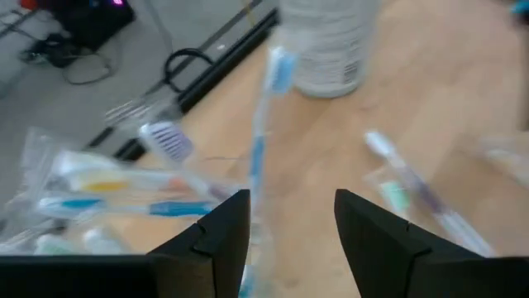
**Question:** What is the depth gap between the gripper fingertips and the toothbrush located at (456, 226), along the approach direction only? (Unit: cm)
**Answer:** 10.7cm

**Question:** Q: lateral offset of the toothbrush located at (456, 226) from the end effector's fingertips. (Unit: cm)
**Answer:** right by 16.2cm

